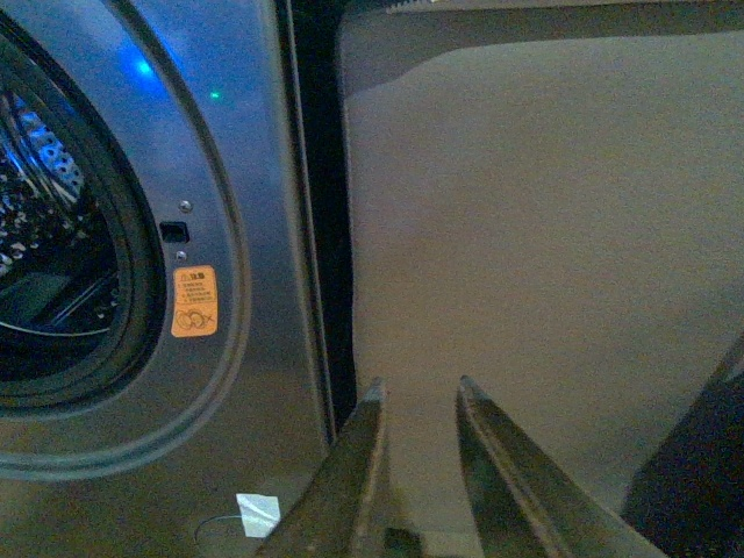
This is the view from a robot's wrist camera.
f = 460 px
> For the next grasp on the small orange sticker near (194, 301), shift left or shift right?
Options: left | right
left
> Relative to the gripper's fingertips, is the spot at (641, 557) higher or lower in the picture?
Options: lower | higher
lower
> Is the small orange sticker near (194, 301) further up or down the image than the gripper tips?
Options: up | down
up
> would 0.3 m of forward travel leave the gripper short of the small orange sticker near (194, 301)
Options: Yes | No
No
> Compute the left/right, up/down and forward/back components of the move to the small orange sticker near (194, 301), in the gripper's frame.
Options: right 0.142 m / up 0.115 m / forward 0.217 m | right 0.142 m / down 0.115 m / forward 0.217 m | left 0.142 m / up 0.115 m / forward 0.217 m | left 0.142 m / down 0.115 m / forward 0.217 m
left 0.142 m / down 0.115 m / forward 0.217 m
